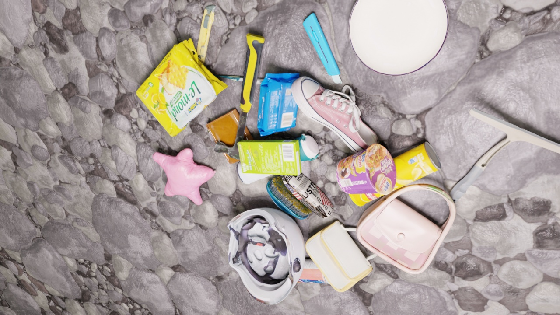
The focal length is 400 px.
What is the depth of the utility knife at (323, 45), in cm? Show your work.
Edge pixels: (307, 16), (337, 83)
Real size across the line of sight: about 16.4 cm
Size in the image = sqrt((337 - 307)^2 + (83 - 16)^2) = 73 px
Distance = focal length * real size / size in the image = 400 * 16.4 / 73 = 89.9 cm
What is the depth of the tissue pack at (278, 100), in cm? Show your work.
Edge pixels: (279, 73), (276, 132)
Real size across the line of sight: about 14.0 cm
Size in the image = sqrt((279 - 276)^2 + (132 - 73)^2) = 59 px
Distance = focal length * real size / size in the image = 400 * 14.0 / 59 = 94.9 cm
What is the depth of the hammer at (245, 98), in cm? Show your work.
Edge pixels: (255, 34), (227, 154)
Real size across the line of sight: about 30.3 cm
Size in the image = sqrt((255 - 227)^2 + (154 - 34)^2) = 123 px
Distance = focal length * real size / size in the image = 400 * 30.3 / 123 = 98.5 cm
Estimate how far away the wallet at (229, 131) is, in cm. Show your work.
Edge pixels: (214, 119), (238, 160)
Real size across the line of sight: about 12.7 cm
Size in the image = sqrt((238 - 214)^2 + (160 - 119)^2) = 48 px
Distance = focal length * real size / size in the image = 400 * 12.7 / 48 = 105.8 cm
